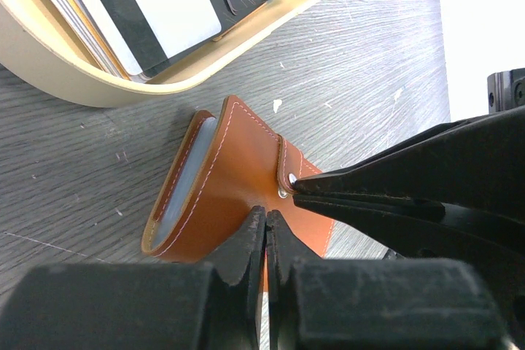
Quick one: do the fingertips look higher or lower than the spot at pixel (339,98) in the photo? lower
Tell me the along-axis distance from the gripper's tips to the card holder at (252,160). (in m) 0.017
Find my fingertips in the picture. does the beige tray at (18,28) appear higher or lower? higher
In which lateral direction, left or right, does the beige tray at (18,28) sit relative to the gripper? left
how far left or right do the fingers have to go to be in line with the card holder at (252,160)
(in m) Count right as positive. -0.005
